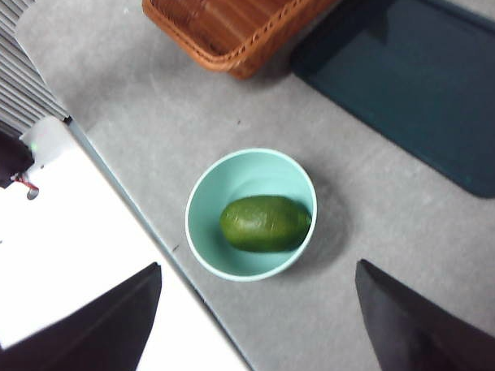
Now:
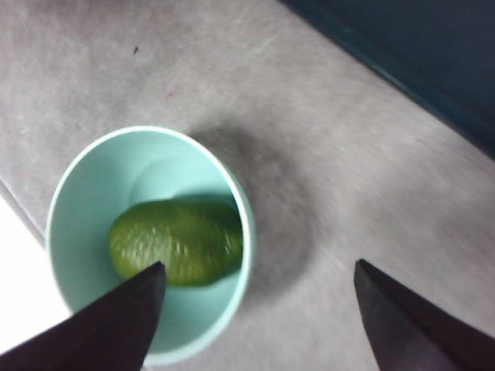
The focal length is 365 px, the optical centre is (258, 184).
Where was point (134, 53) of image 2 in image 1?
[237, 123]
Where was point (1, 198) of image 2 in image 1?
[127, 207]
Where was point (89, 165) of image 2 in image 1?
[216, 172]
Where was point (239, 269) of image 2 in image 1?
[301, 243]
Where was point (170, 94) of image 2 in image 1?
[258, 146]
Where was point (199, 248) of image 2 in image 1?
[283, 217]
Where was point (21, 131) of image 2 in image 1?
[152, 165]
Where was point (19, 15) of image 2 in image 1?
[162, 99]
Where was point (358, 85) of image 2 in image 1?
[376, 144]
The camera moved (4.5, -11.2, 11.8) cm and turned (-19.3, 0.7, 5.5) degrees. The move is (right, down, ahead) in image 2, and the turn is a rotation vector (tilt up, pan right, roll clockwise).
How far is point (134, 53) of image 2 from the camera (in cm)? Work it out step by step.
Match in image 1: (237, 123)
Lens distortion: small
Corrected for the turn = (237, 123) rotated by (19.3, -0.7, -5.5) degrees = (217, -13)
Shift in x = 217 - 134 = 83 px
Pixels from centre = 217 - 258 = -41 px
Depth = (focal length × move right - pixels from centre × move ahead) / shift = (365 × 4.5 - (-41) × 11.8) / 83 = (1642.5 - (-483.8)) / 83 = 2126.3 / 83 = 25.6 cm
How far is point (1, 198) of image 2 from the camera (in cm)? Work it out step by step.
Match in image 1: (127, 207)
Lens distortion: small
Corrected for the turn = (127, 207) rotated by (19.3, -0.7, -5.5) degrees = (115, 95)
Shift in x = 115 - 1 = 114 px
Pixels from centre = 115 - 258 = -143 px
Depth = (focal length × move right - pixels from centre × move ahead) / shift = (365 × 4.5 - (-143) × 11.8) / 114 = (1642.5 - (-1687.4)) / 114 = 3329.9 / 114 = 29.2 cm
